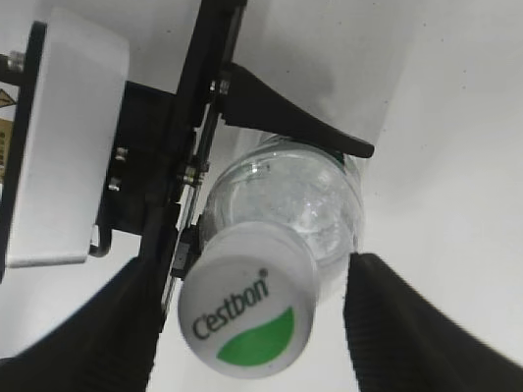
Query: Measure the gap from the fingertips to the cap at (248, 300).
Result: 1.3 centimetres
